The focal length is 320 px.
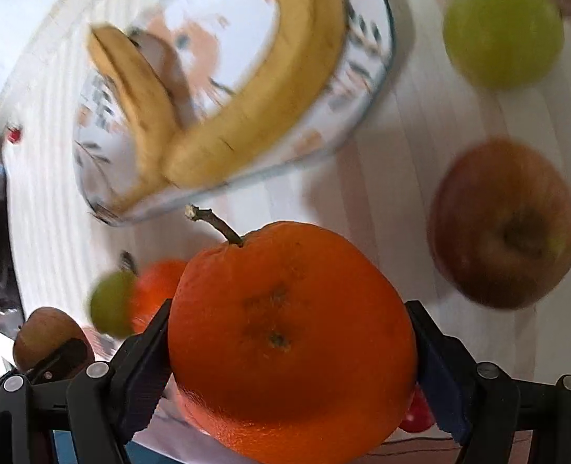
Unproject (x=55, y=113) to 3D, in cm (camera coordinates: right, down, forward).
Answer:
(-30.7, -15.3, 32.8)

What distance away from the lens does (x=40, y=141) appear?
0.356 metres

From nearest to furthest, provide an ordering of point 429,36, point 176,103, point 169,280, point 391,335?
1. point 391,335
2. point 429,36
3. point 169,280
4. point 176,103

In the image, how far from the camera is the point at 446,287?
0.484 feet

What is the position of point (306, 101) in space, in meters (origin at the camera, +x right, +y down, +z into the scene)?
(0.010, -0.063, 0.148)

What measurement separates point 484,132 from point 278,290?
127 millimetres

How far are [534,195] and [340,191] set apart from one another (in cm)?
10.0

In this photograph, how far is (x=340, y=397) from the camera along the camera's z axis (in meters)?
0.072

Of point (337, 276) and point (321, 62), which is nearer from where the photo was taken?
point (337, 276)

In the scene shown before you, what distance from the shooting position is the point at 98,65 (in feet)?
0.607

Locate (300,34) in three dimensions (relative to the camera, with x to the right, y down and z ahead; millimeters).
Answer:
(7, -90, 129)

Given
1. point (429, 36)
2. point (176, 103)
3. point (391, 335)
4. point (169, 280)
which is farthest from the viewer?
point (176, 103)

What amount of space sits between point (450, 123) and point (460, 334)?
10.8cm

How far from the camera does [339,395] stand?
0.072m

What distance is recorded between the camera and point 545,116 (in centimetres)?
11.4

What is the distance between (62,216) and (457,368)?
0.403m

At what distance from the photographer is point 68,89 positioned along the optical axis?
309 mm

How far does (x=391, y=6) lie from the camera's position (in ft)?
0.467

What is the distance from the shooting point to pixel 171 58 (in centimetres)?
20.9

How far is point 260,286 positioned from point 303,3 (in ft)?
0.422

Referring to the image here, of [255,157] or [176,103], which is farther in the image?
[176,103]

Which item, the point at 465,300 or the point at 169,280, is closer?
the point at 465,300

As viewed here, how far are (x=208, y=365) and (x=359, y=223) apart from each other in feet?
0.368
